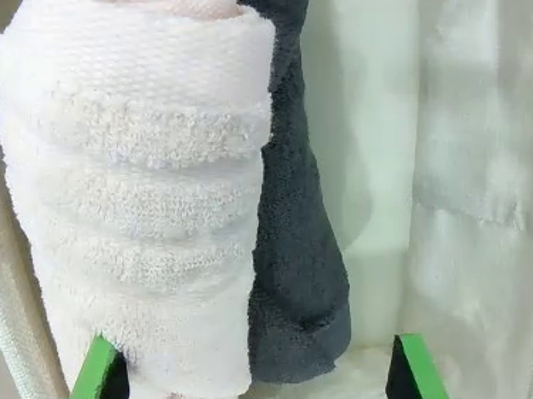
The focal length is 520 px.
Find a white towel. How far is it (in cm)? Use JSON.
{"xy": [132, 108], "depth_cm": 10.0}
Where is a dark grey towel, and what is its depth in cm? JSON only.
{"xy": [300, 294], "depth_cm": 21.5}
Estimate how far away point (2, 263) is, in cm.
15.5
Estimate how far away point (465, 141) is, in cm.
24.5
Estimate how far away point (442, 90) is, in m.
0.25
